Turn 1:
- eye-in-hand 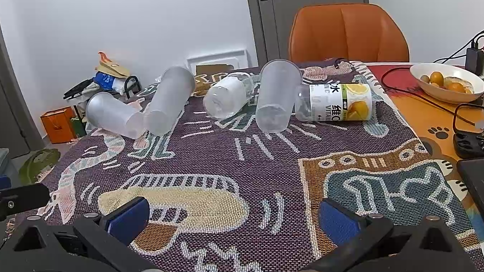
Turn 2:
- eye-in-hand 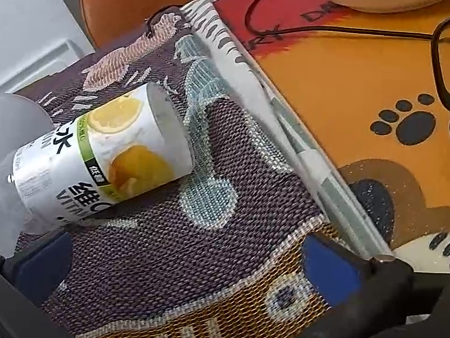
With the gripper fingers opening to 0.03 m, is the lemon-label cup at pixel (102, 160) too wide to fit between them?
yep

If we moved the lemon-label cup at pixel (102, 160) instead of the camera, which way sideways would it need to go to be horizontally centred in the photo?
right

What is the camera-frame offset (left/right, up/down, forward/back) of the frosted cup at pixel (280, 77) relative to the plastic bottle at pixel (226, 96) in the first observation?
right by 0.095 m; up by 0.033 m; back by 0.020 m

